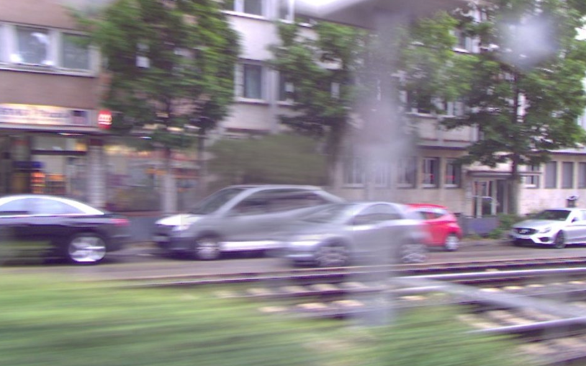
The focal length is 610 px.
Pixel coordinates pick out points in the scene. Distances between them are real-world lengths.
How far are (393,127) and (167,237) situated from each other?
1168cm

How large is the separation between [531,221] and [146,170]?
1555 centimetres

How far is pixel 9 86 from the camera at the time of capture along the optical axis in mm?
18356

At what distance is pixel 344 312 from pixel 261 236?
27.0 feet

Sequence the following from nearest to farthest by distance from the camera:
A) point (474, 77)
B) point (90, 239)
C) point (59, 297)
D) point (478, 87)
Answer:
1. point (59, 297)
2. point (90, 239)
3. point (474, 77)
4. point (478, 87)

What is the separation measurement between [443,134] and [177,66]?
16.5m

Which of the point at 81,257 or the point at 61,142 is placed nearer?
the point at 81,257

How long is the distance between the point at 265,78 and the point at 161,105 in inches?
277

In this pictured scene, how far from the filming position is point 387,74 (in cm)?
355

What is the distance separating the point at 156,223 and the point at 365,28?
1193 cm

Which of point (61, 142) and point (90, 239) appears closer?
point (90, 239)

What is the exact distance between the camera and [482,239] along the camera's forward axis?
23.2m

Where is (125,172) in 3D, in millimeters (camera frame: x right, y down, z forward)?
(-5861, -365, 21113)

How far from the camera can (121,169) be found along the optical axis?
69.2 ft

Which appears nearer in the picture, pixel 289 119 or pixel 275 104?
pixel 289 119

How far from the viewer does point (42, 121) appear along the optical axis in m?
18.9

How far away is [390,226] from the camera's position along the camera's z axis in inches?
140

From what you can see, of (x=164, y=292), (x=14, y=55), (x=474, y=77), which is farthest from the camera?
(x=474, y=77)

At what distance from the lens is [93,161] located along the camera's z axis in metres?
20.3

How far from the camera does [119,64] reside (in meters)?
17.8

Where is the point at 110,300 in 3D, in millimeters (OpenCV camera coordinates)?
(-2529, 1567, 8295)

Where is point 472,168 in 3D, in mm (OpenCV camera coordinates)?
(8592, -653, 29999)

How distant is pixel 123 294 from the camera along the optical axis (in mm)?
8655
